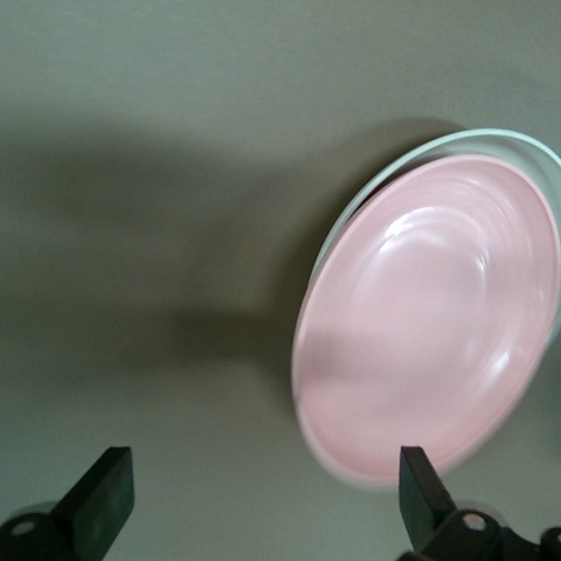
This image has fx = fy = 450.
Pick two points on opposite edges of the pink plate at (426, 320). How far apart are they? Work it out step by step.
True span ≈ 19.6 cm
Edge pixels: (334, 474), (517, 169)
Span in pixels = √((517 − 334)² + (474 − 169)²) = 356 px
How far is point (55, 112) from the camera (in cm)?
18.2
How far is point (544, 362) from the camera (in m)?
0.348
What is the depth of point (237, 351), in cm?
25.3
